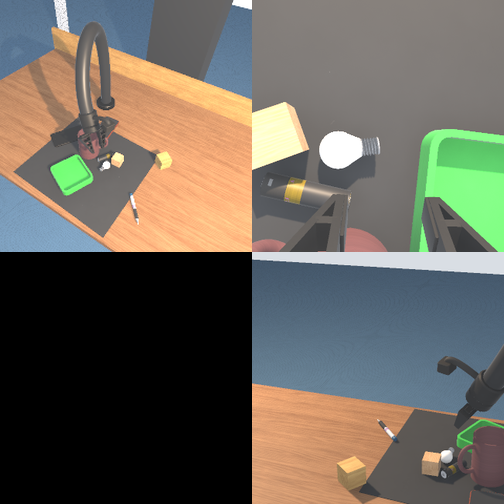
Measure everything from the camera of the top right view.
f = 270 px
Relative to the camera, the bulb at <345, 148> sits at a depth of 192 mm.
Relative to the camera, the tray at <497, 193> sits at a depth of 232 mm.
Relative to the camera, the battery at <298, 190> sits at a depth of 195 mm.
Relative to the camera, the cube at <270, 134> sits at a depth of 178 mm.
